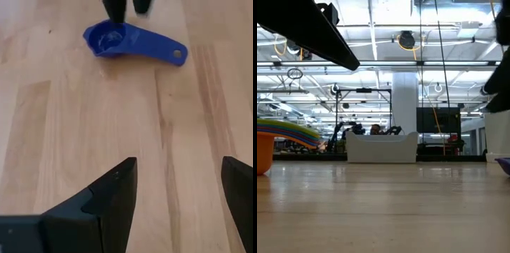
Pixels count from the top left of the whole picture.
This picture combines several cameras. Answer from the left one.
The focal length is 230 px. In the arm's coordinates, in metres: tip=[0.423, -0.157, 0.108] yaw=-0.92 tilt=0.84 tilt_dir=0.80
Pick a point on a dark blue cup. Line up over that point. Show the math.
Dark blue cup: pixel (131, 43)
Where the gripper would land: (192, 208)
Offset right in the picture ≈ -0.055 m
Offset up in the picture ≈ 0.180 m
Picture right, in the arm's axes = (cos(yaw), sin(yaw)) = (cos(-0.92), sin(-0.92)) = (0.606, -0.796)
Picture up, in the arm's axes = (-sin(yaw), cos(yaw)) = (0.796, 0.606)
Move = offset right × picture right + offset up × picture up = -0.055 × (0.606, -0.796) + 0.180 × (0.796, 0.606) = (0.110, 0.153) m
Goal = tip + move = (0.423, -0.157) + (0.110, 0.153) = (0.533, -0.004) m
Distance to move = √(0.110² + 0.153²) = 0.188 m
Lined up already (within 0.02 m)? 0.188 ≥ 0.02, so no
